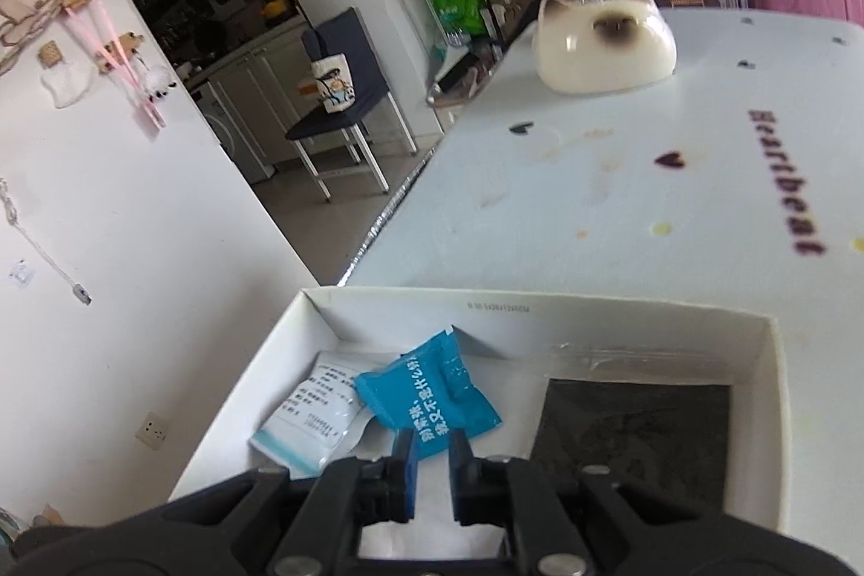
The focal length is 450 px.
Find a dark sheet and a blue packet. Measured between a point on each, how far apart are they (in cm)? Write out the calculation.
Dark sheet: at (636, 439), depth: about 18.7 cm
Blue packet: at (427, 394), depth: about 22.9 cm
Difference across the image: about 9.8 cm
Depth difference = 22.9 - 18.7 = 4.2 cm
Distance = sqrt(difference across the image^2 + depth difference^2) = sqrt(9.8^2 + 4.2^2) = 10.7 cm
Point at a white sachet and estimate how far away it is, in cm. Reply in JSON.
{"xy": [316, 422], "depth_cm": 23.7}
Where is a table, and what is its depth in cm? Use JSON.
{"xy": [606, 210], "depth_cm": 31.0}
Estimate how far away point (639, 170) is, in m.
0.327
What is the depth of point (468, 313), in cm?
23.9
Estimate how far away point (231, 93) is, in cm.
224.0
